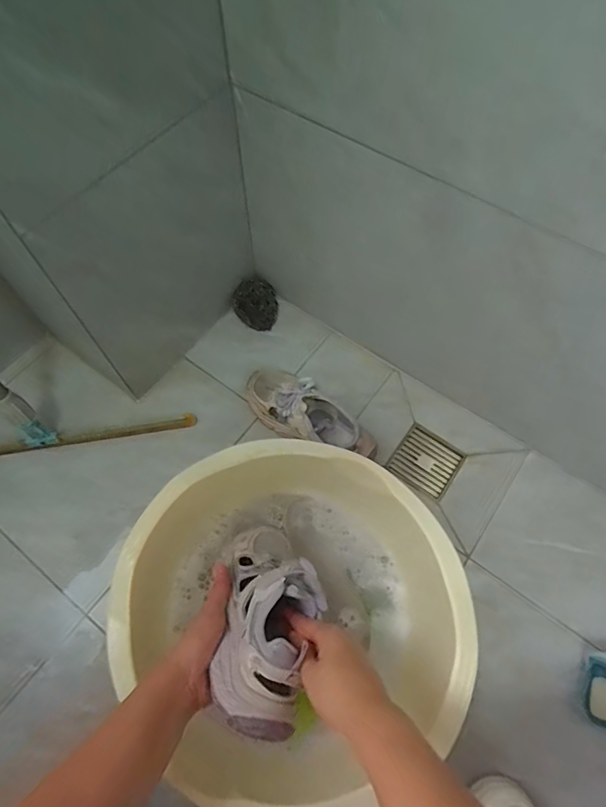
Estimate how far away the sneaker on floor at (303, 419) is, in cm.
74.9
